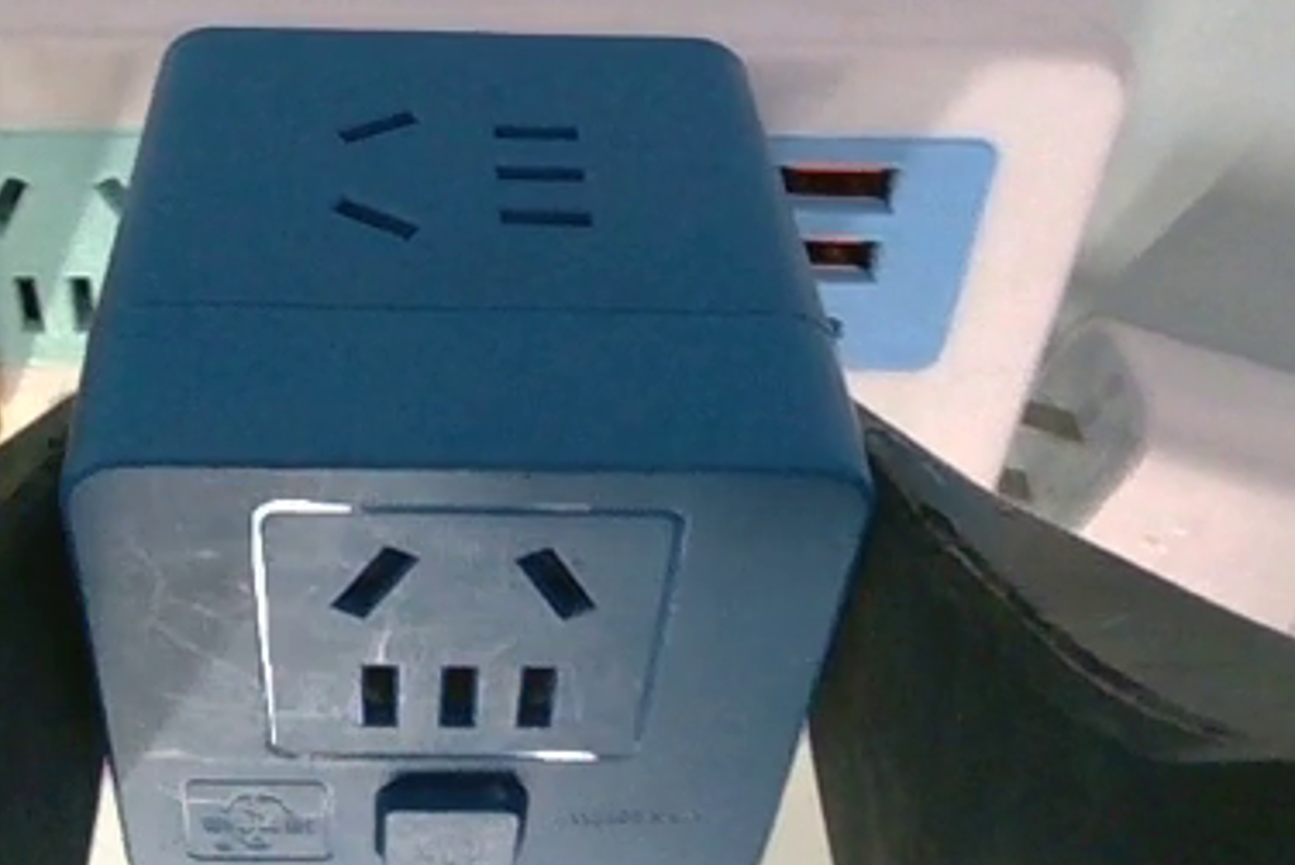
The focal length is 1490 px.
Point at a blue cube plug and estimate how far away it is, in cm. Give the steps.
Position in the image: (473, 491)
Edge pixels: (70, 460), (862, 460)
Size in the image = 862 − 70 = 792 px
Real size ≈ 5.5 cm
Depth = focal length × real size ÷ size in the image = 1490 × 5.5 ÷ 792 = 10.3 cm
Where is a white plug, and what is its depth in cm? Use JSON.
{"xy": [1193, 456], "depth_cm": 19.4}
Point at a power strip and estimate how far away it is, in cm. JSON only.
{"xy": [917, 32], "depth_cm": 15.6}
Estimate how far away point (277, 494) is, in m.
0.102
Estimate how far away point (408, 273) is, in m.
0.115
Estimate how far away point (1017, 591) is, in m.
0.090
